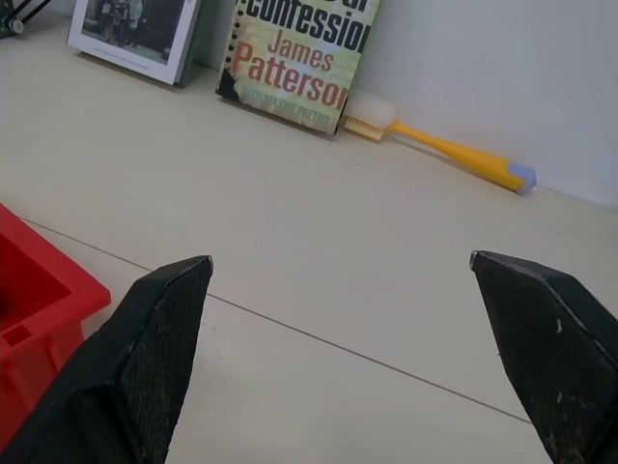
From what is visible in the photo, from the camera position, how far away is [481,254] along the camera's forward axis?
0.324ft

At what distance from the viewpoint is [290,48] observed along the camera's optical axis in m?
0.49

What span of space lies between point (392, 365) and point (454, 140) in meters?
0.43

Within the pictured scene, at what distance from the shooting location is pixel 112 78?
50.3cm

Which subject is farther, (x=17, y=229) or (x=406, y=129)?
(x=406, y=129)

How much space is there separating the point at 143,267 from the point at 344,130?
1.253 feet

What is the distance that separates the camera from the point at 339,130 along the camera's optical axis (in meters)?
0.56

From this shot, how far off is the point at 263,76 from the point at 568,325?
19.85 inches

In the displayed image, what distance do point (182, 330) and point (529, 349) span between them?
7.2cm

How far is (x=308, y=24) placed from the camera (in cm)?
48.0

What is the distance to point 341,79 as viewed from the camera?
1.637 ft

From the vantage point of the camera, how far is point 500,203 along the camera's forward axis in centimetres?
51.5

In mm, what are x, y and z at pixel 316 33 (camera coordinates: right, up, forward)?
(17, 253, 483)

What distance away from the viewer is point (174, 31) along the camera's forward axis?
0.49 metres

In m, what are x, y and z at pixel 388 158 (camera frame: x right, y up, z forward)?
(0.120, 0.101, 0.530)

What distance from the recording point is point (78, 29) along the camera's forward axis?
485 mm

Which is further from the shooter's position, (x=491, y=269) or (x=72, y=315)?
(x=72, y=315)

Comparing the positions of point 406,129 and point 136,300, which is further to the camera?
point 406,129

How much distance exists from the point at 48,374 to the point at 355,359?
0.575 feet

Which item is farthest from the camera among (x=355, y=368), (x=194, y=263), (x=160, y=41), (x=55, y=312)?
(x=160, y=41)

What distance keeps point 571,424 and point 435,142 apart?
555mm

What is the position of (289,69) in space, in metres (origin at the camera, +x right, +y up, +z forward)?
(-0.018, 0.214, 0.500)

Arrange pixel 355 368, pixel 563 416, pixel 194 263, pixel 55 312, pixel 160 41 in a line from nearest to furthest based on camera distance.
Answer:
pixel 563 416 → pixel 194 263 → pixel 55 312 → pixel 355 368 → pixel 160 41
